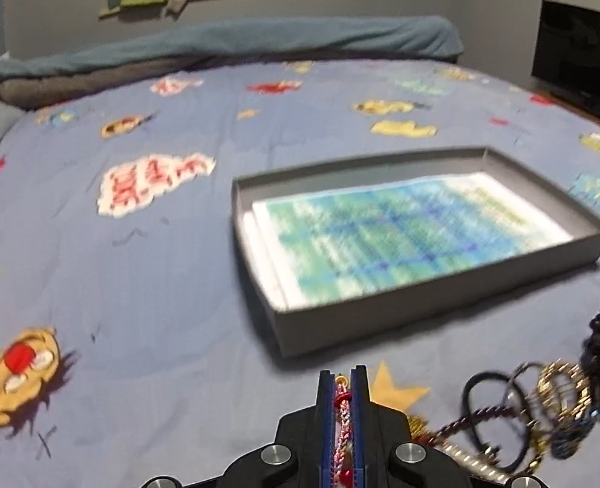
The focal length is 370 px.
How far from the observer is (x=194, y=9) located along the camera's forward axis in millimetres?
1880

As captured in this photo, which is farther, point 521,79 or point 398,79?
point 521,79

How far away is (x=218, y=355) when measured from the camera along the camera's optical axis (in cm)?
21.3

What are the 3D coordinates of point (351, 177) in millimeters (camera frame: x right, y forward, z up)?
(51, 371, 68)

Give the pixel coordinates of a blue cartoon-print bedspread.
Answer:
(133, 314)

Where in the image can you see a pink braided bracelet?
(343, 435)

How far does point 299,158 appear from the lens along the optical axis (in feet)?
1.479

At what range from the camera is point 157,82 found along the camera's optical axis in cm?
91.4

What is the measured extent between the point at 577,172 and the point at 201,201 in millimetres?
510

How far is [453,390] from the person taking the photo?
185 millimetres

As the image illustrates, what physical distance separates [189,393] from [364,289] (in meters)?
0.133

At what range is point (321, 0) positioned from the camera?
2.050 metres

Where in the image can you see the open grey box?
(435,302)

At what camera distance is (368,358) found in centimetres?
20.5

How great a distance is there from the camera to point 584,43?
3.654 feet

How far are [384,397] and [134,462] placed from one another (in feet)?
0.455

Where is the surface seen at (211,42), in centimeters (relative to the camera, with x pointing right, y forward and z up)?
(-29.7, 106.1, 65.4)

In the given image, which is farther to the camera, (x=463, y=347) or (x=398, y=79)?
(x=398, y=79)

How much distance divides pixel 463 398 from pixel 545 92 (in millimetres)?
1842

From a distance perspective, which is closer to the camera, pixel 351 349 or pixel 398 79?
pixel 351 349
